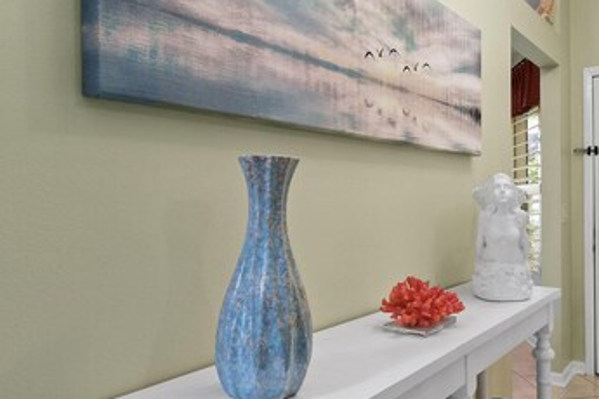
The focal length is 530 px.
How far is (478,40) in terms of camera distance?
1896mm

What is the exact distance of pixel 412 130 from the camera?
1525 millimetres

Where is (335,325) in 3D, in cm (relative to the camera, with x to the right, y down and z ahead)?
(9, 31, 129)

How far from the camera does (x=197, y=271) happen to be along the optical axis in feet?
3.29

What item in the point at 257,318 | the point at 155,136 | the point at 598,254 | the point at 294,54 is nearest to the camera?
the point at 257,318

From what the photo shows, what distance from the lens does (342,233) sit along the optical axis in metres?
1.33

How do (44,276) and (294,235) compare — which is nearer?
(44,276)

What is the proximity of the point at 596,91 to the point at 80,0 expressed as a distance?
3.28 m

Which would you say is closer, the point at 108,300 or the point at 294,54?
the point at 108,300

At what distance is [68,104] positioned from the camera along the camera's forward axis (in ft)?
2.78

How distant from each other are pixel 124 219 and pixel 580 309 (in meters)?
3.26

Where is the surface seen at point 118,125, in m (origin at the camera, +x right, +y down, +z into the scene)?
(-0.28, -0.11, 0.90)

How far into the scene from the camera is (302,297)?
2.74ft

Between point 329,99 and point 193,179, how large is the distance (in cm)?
39

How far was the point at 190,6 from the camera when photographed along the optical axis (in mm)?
951

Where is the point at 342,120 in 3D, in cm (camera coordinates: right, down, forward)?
(11, -19, 127)

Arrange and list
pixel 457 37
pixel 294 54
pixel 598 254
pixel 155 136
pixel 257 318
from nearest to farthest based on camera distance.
1. pixel 257 318
2. pixel 155 136
3. pixel 294 54
4. pixel 457 37
5. pixel 598 254

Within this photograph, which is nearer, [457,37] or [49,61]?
[49,61]

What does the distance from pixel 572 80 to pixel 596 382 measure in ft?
6.42

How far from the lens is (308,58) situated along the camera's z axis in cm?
118

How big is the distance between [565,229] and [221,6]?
9.67ft

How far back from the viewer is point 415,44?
1546 millimetres

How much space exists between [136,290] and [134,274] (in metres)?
0.03
